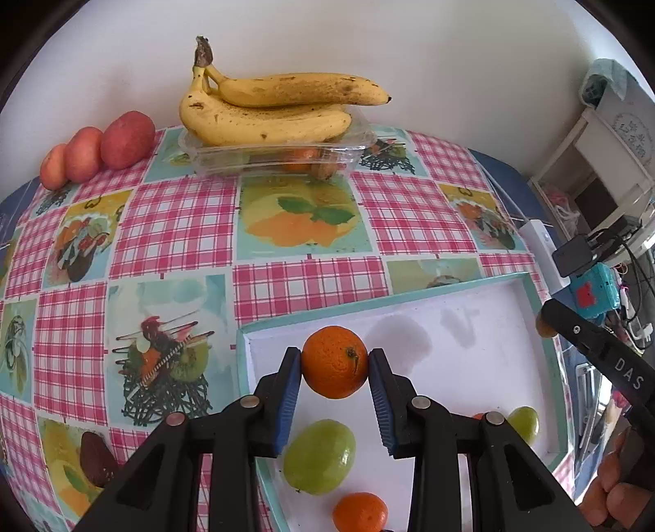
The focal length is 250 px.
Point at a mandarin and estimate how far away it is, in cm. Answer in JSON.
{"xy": [335, 361], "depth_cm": 10.6}
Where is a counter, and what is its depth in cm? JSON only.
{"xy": [172, 229], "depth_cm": 18.9}
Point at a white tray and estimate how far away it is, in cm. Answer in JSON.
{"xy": [471, 286], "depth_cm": 20.3}
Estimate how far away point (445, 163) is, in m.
0.325
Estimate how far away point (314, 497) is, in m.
0.130
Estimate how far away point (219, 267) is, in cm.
18.4
